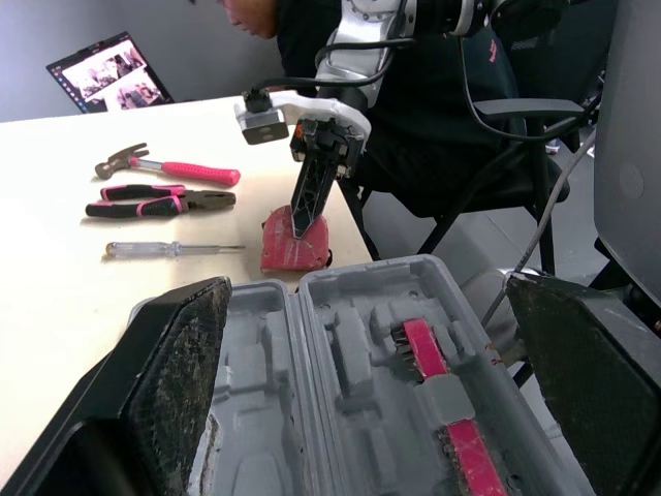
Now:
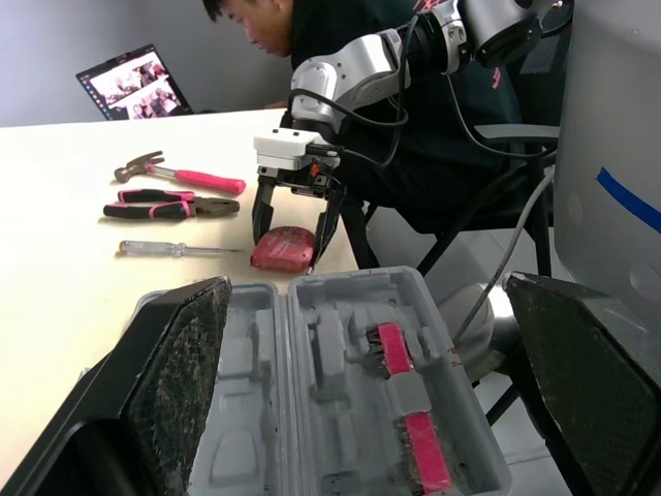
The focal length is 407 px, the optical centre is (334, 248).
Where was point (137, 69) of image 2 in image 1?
[113, 59]
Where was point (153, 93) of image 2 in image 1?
[131, 84]
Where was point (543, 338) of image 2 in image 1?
on the gripper
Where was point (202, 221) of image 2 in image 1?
[196, 217]
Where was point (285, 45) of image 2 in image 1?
[270, 26]
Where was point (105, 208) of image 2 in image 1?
[88, 207]
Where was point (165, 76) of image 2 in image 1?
[143, 66]
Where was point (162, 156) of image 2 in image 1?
[146, 148]
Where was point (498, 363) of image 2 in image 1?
[524, 352]
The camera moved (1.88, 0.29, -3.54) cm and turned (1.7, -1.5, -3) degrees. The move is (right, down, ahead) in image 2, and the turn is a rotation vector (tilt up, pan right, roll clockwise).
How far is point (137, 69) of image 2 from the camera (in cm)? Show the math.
Same point in image 1: (113, 59)
Lens distortion: small
With the camera's turn undone = (113, 59) rotated by (-1.7, 1.5, 3) degrees = (139, 65)
Shift in y = 65 − 69 = -4 px, too small to triangulate
Depth by eye ≈ 96.4 cm
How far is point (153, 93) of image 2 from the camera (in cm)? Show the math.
Same point in image 1: (131, 84)
Lens distortion: small
With the camera's turn undone = (131, 84) rotated by (-1.7, 1.5, 3) degrees = (155, 90)
Shift in y = 90 − 93 = -3 px, too small to triangulate
Depth by eye ≈ 99.9 cm
